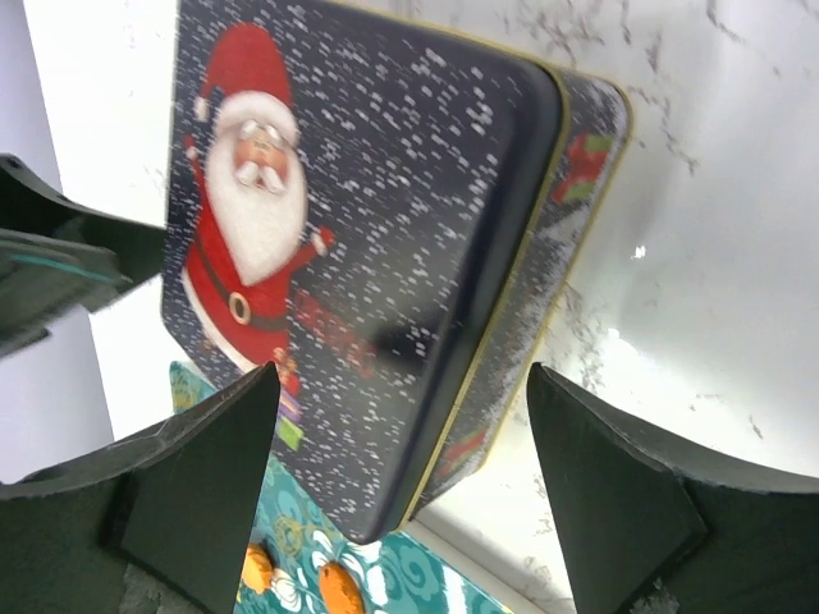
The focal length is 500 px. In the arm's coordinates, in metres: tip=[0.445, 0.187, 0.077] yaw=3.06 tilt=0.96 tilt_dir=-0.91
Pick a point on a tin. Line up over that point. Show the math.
Tin: at (373, 230)
Spot straight below the gripper: (400, 377)
Error right in the image ≈ -0.007 m
Error up in the image ≈ 0.043 m
Image right, in the arm's axes = (cos(yaw), sin(yaw)) = (cos(3.06), sin(3.06)) = (-0.997, 0.082)
Image up, in the arm's axes = (-sin(yaw), cos(yaw)) = (-0.082, -0.997)
Move = error right · image right + error up · image up = -0.007 · (-0.997, 0.082) + 0.043 · (-0.082, -0.997) = (0.003, -0.043) m
Target = tip + move = (0.445, 0.187) + (0.003, -0.043) = (0.448, 0.144) m
Distance to move = √(0.003² + (-0.043)²) = 0.043 m
Lined up already (within 0.02 m)? 0.043 ≥ 0.02, so no
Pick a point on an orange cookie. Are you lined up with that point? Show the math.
Orange cookie: at (335, 590)
Spot straight below the gripper: (400, 377)
Error right in the image ≈ -0.118 m
Error up in the image ≈ -0.187 m
Image right, in the arm's axes = (cos(yaw), sin(yaw)) = (cos(3.06), sin(3.06)) = (-0.997, 0.082)
Image up, in the arm's axes = (-sin(yaw), cos(yaw)) = (-0.082, -0.997)
Move = error right · image right + error up · image up = -0.118 · (-0.997, 0.082) + (-0.187) · (-0.082, -0.997) = (0.133, 0.177) m
Target = tip + move = (0.445, 0.187) + (0.133, 0.177) = (0.578, 0.364) m
Distance to move = √(0.133² + 0.177²) = 0.221 m
Lined up (within 0.02 m)? 0.221 ≥ 0.02, so no
